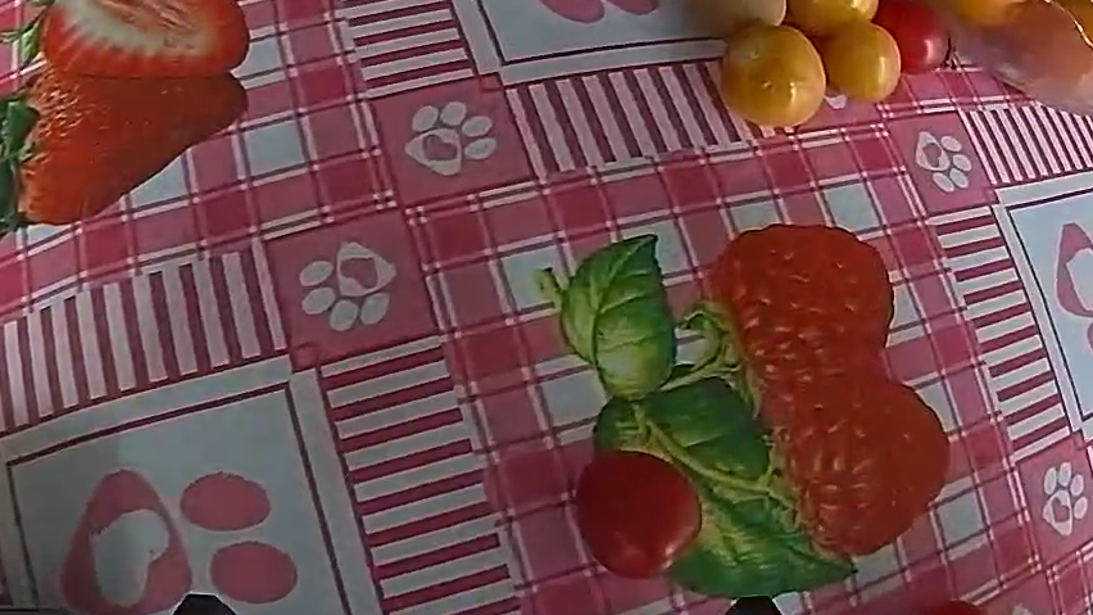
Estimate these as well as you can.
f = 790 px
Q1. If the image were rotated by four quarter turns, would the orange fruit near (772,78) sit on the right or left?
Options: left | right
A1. right

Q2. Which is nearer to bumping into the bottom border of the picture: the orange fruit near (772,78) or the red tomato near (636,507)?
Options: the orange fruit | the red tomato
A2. the red tomato

